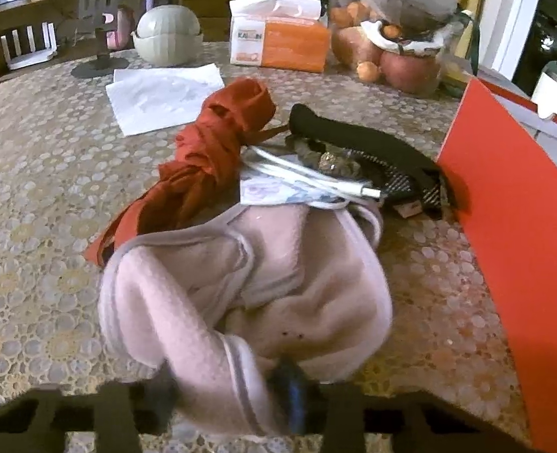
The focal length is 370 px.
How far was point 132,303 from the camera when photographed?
5.26 inches

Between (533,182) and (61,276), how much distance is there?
295 mm

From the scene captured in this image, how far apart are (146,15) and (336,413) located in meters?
0.486

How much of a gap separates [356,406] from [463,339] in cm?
16.1

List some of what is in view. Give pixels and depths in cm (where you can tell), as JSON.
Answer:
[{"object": "white cable", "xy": [310, 177]}, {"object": "rust-red cloth", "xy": [210, 156], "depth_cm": 22.8}, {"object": "pink fleece garment", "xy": [240, 286], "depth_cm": 18.1}]

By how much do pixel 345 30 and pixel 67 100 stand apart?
38.6cm

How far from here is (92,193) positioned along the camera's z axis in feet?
0.824

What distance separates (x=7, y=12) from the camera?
1.056 metres

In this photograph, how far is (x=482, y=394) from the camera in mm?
181

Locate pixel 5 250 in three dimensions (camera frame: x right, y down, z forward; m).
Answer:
(-0.181, 0.011, 0.201)

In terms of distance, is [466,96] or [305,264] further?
[466,96]

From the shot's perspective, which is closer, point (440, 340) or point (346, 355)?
point (346, 355)

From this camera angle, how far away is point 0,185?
0.808ft

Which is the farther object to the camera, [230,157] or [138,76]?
[138,76]

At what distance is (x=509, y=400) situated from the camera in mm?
179

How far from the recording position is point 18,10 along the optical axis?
1.081 meters

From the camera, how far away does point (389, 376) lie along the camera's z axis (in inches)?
7.16

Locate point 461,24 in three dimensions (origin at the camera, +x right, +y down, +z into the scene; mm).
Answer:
(259, -286, 419)
